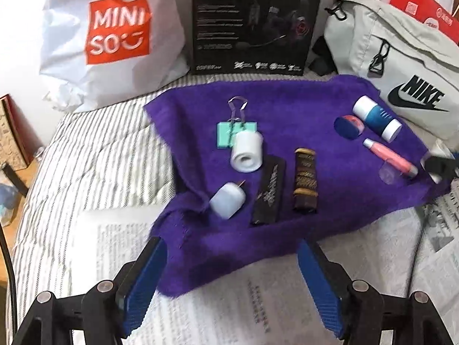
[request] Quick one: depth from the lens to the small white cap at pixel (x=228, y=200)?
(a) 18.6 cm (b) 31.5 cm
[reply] a
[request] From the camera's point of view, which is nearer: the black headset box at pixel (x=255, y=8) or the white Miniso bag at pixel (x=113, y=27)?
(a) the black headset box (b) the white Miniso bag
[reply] b
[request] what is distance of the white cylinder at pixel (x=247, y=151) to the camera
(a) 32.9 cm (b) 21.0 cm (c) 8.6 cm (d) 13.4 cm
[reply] b
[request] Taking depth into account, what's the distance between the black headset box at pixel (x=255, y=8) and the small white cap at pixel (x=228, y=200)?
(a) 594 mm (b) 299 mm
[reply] b
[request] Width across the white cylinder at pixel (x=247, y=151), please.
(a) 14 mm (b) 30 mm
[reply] b
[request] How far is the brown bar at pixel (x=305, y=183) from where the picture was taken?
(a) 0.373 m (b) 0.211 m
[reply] b
